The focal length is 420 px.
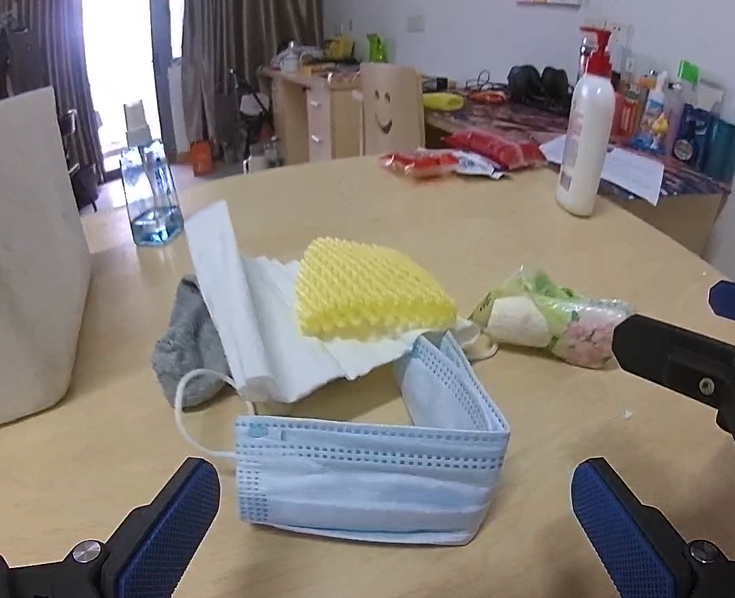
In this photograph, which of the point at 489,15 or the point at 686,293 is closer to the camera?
the point at 686,293

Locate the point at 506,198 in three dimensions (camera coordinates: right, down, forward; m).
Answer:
(0.139, -0.104, 0.404)

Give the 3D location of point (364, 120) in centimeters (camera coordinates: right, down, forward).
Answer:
(-1.4, -52.1, 115.3)

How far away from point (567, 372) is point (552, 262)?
124 mm

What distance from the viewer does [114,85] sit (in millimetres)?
2719

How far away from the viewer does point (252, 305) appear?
17.3 cm

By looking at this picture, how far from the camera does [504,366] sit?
206 mm

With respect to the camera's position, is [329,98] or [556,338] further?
[329,98]

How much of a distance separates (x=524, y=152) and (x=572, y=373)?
0.37m

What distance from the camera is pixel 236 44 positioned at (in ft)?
9.21

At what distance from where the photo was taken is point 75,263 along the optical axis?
0.828 feet

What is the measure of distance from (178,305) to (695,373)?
226 millimetres

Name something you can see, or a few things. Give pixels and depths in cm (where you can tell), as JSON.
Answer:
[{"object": "blue face mask", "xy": [371, 478], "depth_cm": 12.5}, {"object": "yellow sponge", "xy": [371, 290], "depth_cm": 19.7}, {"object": "grey sock", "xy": [187, 352], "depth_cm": 18.6}, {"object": "white folded cloth", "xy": [262, 321]}]

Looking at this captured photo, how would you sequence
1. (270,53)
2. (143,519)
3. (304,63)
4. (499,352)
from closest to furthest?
(143,519)
(499,352)
(304,63)
(270,53)

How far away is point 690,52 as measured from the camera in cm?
65.3

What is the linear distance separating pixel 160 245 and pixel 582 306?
1.038 ft

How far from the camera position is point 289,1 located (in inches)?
108.34

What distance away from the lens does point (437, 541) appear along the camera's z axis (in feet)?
0.41
